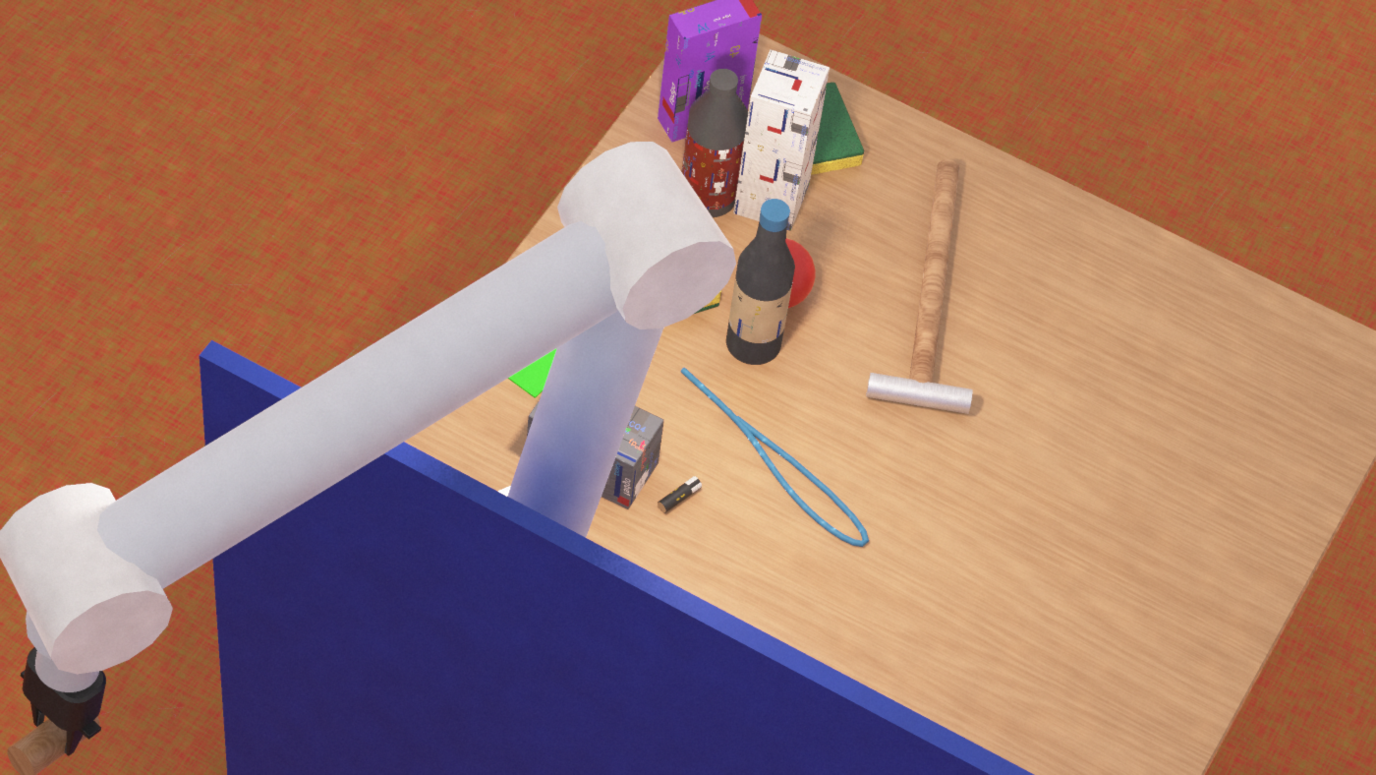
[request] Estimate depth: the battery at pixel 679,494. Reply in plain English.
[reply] 348 centimetres or so.
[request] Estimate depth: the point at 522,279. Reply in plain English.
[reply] 284 centimetres or so.
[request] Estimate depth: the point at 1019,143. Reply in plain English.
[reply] 471 centimetres or so.
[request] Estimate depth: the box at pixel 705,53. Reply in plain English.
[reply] 366 centimetres or so.
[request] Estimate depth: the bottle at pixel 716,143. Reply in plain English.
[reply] 360 centimetres or so.
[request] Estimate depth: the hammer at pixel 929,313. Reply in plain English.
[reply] 362 centimetres or so.
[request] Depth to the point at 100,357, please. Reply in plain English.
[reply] That's 437 centimetres.
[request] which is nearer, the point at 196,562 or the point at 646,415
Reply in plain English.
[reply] Closer: the point at 196,562
